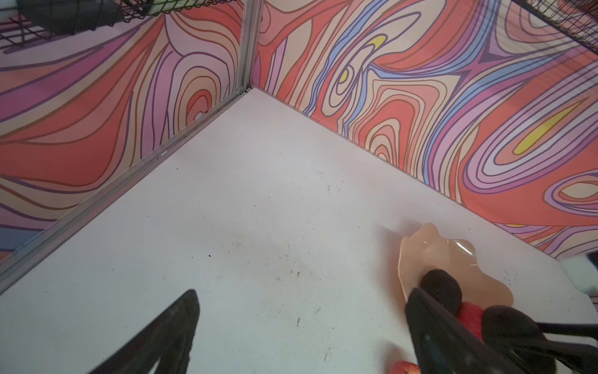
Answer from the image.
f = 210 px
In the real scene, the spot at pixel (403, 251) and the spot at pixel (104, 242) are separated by 18.7 in, point to point.
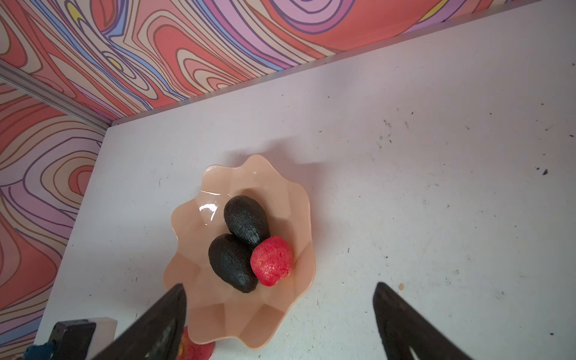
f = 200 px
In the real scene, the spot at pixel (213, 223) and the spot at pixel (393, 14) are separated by 19.3 in, point to point.
